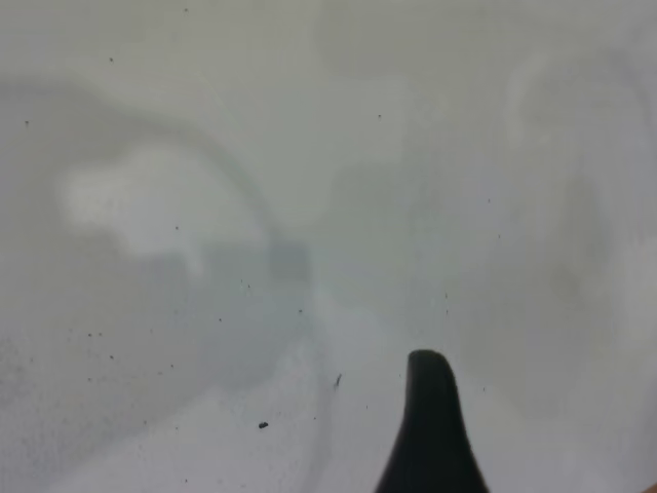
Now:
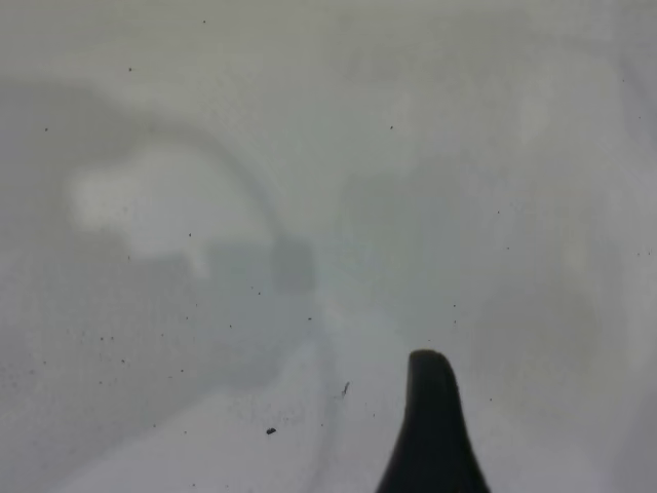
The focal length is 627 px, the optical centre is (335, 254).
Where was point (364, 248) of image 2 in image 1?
[357, 244]
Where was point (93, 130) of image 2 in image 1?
[84, 130]
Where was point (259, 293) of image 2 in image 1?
[251, 290]
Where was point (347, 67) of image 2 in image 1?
[338, 63]
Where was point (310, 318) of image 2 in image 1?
[303, 315]
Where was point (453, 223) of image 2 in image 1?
[445, 218]
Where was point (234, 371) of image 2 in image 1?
[227, 367]
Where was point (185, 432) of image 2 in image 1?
[179, 428]
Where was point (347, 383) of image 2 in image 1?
[339, 375]
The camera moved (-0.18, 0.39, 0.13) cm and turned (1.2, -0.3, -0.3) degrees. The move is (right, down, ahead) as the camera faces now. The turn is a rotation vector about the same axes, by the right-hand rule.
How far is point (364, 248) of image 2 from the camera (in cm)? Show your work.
Same point in image 1: (357, 244)
Lens distortion: small
Without the rotation = (357, 244) rotated by (-1.2, 0.3, 0.3) degrees = (360, 257)
Shift in y = 257 - 248 = 9 px, too small to triangulate
Estimated depth ≈ 26.3 cm
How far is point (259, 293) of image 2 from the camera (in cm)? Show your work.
Same point in image 1: (251, 290)
Lens distortion: small
Without the rotation = (251, 290) rotated by (-1.2, 0.3, 0.3) degrees = (254, 303)
Shift in y = 303 - 293 = 10 px
Pixels from centre = 303 - 254 = 49 px
Depth = (focal length × move down - pixels from centre × move ahead) / shift = (627 × 0.39 - 49 × 0.13) / 10 = (244.53 - 6.37) / 10 = 238.16 / 10 = 23.8 cm
